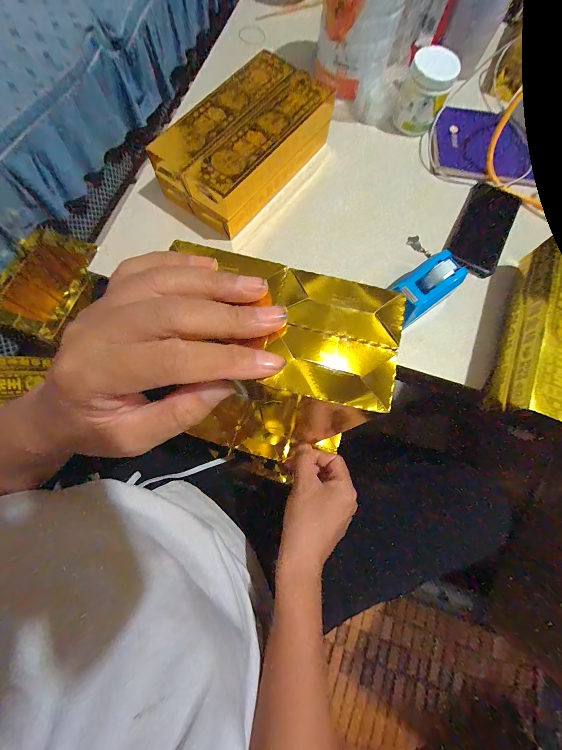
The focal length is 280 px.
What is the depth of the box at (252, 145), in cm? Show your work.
Opposite edges: (308, 74), (177, 204)
Actual span ≈ 28.2 cm
Apparent span = √((308 - 177)² + (204 - 74)²) = 185 px
Distance from the camera = focal length × actual span / apparent span = 280 × 28.2 / 185 = 42.7 cm
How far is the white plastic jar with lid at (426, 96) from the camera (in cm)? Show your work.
Opposite edges: (446, 47), (403, 134)
Actual span ≈ 15.9 cm
Apparent span = √((446 - 403)² + (134 - 47)²) = 97 px
Distance from the camera = focal length × actual span / apparent span = 280 × 15.9 / 97 = 45.9 cm
